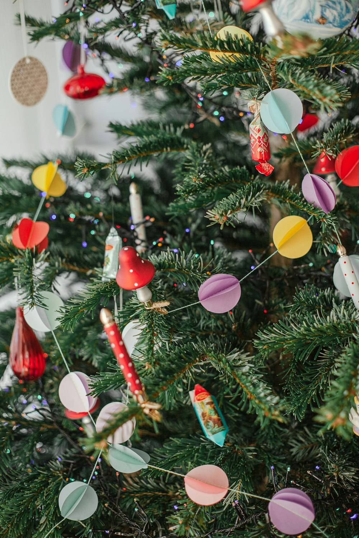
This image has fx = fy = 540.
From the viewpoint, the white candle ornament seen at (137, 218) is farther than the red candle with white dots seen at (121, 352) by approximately 9.5 in.
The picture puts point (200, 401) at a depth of 22.3 in.
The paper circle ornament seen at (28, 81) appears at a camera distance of 30.2 in.
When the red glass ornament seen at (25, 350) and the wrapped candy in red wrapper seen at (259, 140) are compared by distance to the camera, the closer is the wrapped candy in red wrapper.
